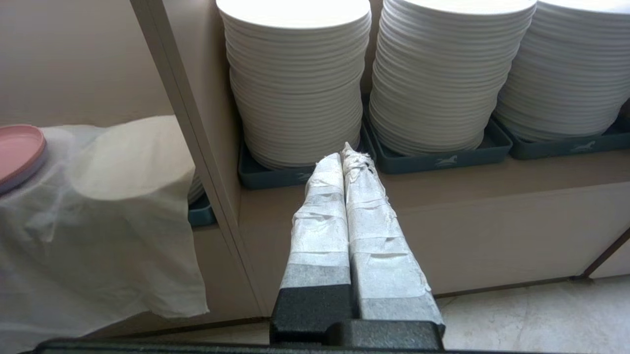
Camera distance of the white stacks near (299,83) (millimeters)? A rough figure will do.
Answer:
487 mm
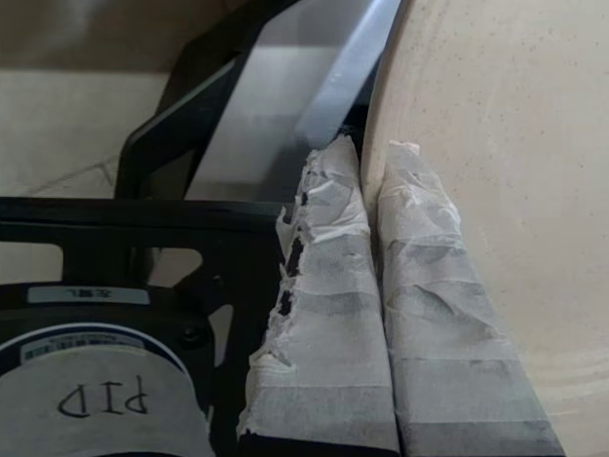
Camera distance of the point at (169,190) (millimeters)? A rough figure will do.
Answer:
490 mm
